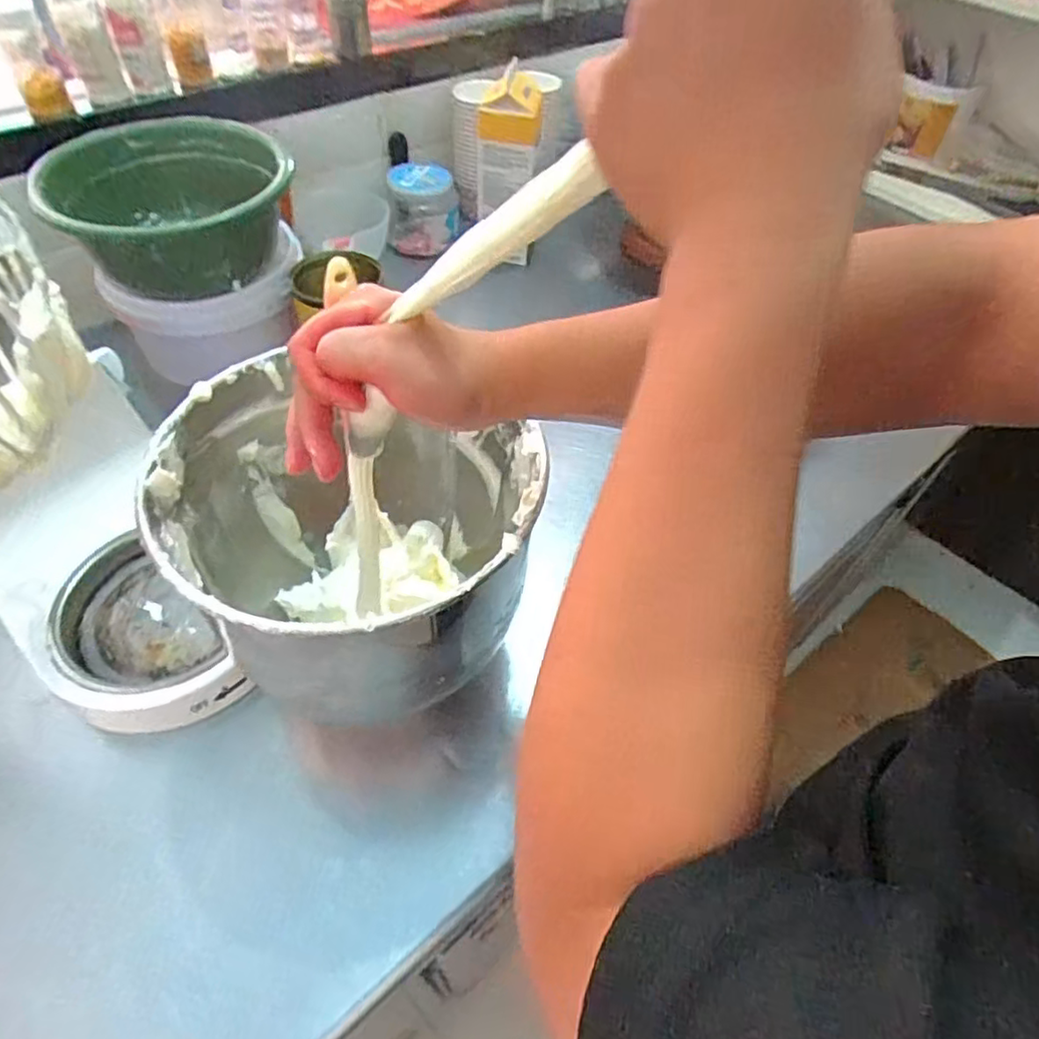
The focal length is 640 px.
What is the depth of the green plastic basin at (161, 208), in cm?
65.9
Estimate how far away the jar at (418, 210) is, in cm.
92.5
